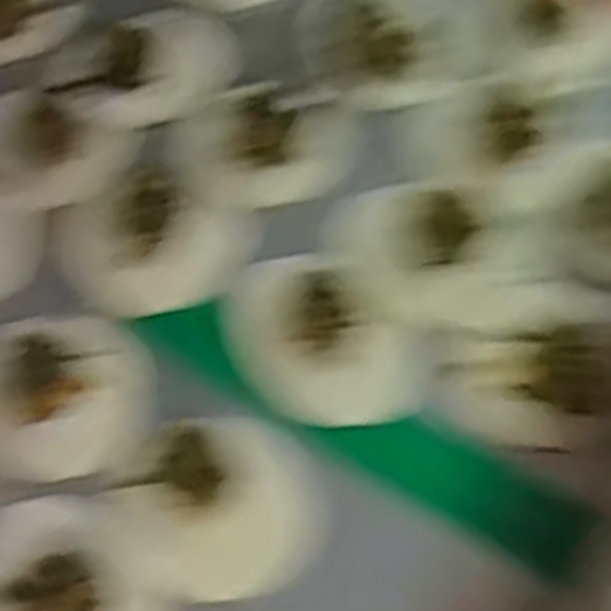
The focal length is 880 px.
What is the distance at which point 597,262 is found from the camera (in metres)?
0.488

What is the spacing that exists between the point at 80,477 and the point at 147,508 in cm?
4.7

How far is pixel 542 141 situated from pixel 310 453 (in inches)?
8.71

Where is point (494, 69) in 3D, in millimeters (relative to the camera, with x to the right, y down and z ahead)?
(115, -144, 560)

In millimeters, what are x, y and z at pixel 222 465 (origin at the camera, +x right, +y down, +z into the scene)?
(-40, 78, 427)

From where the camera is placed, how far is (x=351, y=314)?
46.6cm

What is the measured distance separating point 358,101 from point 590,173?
14.0 cm

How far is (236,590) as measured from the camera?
0.418 meters

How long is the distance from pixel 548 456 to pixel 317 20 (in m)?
0.305

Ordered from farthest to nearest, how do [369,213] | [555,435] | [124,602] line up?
[369,213] → [555,435] → [124,602]

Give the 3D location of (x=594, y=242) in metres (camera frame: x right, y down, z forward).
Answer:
(0.154, -0.034, 0.493)

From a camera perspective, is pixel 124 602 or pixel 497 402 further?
pixel 497 402

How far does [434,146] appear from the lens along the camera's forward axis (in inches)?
20.97

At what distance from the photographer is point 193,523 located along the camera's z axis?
422mm

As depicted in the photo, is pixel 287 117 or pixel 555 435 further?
pixel 287 117

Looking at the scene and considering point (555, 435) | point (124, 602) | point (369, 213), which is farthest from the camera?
point (369, 213)

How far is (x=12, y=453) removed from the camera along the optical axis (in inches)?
17.42

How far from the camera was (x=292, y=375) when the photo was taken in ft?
1.518

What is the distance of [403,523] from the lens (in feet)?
1.404

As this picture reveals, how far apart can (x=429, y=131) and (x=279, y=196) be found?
0.099 metres

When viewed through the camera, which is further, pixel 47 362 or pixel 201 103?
pixel 201 103

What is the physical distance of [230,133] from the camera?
526 millimetres

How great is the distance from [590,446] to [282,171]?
0.225m
